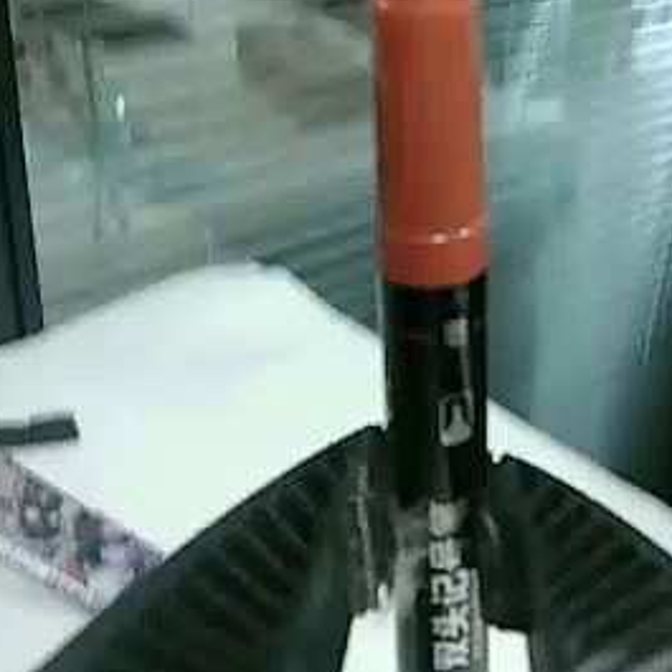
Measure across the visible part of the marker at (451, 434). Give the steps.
Actual size ≈ 1.1 cm
Edge pixels: (390, 436), (486, 433)
Apparent size = √((486 − 390)² + (436 − 433)²) = 96 px
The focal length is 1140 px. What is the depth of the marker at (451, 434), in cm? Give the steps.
Depth = focal length × actual size ÷ apparent size = 1140 × 1.1 ÷ 96 = 13.1 cm
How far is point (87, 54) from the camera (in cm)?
71.2
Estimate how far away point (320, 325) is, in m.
0.758
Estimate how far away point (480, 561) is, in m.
0.131
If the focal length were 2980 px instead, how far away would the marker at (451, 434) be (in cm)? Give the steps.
Depth = focal length × actual size ÷ apparent size = 2980 × 1.1 ÷ 96 = 34.1 cm
